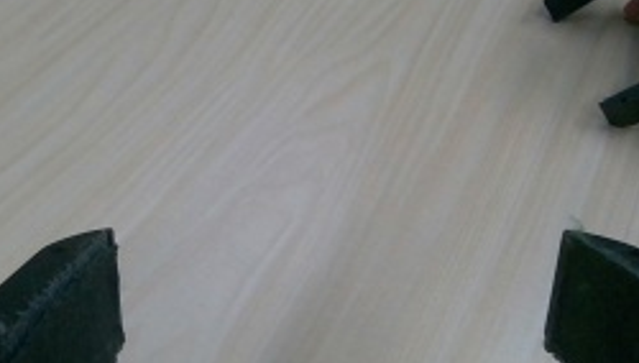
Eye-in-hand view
**Question:** Could you estimate how far the point at (440, 157) is from the camera, in centimeters?
**Answer:** about 30cm

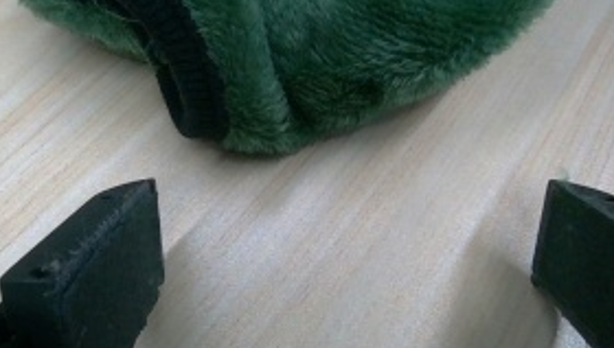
**Question:** Could you estimate how far the point at (268, 294) is from the camera, in centimeters?
**Answer:** about 10cm

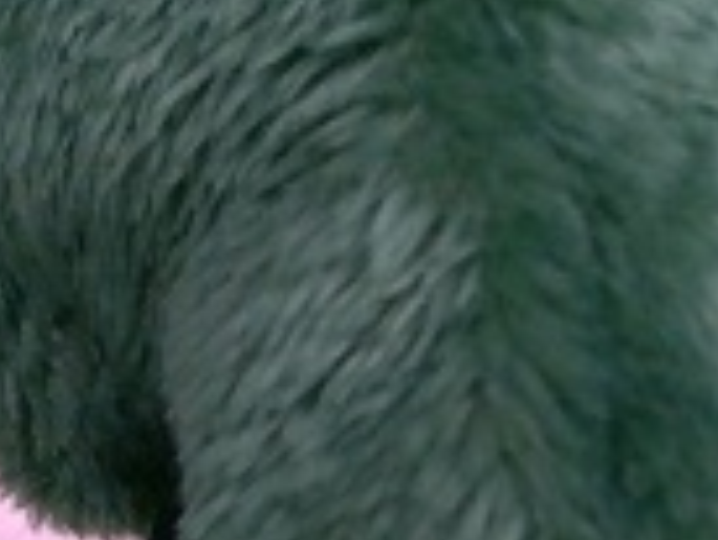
**Question:** Could you estimate how far the point at (484, 70) is from the camera, in centimeters?
**Answer:** about 7cm

